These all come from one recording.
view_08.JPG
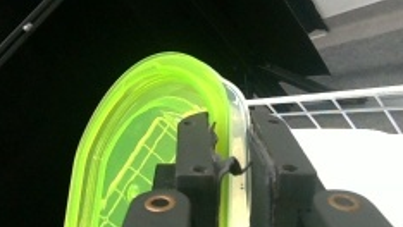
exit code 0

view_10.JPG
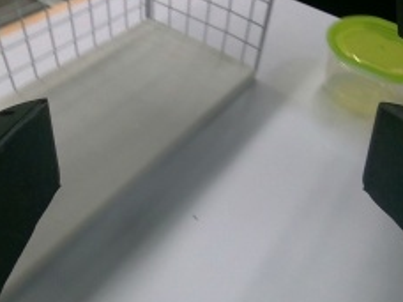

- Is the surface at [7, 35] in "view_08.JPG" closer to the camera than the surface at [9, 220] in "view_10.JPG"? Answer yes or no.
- No
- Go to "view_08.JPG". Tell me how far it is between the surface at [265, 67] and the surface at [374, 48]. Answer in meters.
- About 0.47 meters
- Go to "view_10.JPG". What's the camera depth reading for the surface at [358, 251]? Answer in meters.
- About 0.29 meters
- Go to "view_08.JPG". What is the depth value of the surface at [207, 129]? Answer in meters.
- About 0.10 meters
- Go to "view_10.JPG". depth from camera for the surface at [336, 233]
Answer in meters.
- About 0.30 meters
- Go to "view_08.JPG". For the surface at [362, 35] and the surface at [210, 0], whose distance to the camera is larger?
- The surface at [362, 35]
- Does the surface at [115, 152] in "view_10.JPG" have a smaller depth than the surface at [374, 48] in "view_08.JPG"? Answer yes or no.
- Yes
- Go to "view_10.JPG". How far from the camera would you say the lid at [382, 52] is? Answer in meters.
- About 0.37 meters
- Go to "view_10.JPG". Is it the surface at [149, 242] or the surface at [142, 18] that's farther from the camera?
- The surface at [142, 18]
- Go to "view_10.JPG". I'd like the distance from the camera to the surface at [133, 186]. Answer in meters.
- About 0.30 meters
